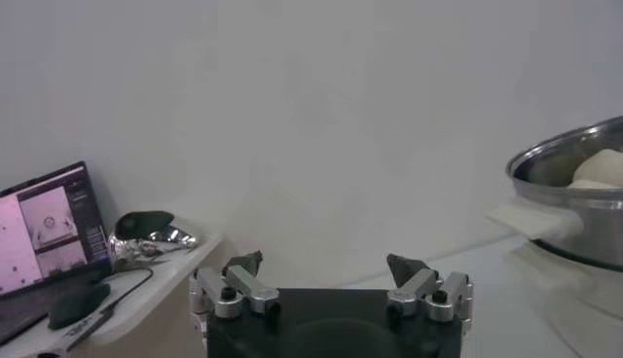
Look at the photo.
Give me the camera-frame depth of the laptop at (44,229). It's about 74.7 centimetres away.
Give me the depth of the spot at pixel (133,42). It's about 67.3 centimetres away.
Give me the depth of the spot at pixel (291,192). It's about 70.1 centimetres away.
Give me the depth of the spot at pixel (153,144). It's about 71.1 centimetres away.
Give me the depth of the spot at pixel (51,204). It's about 74.0 centimetres away.
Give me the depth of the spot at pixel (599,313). It's about 30.8 centimetres away.
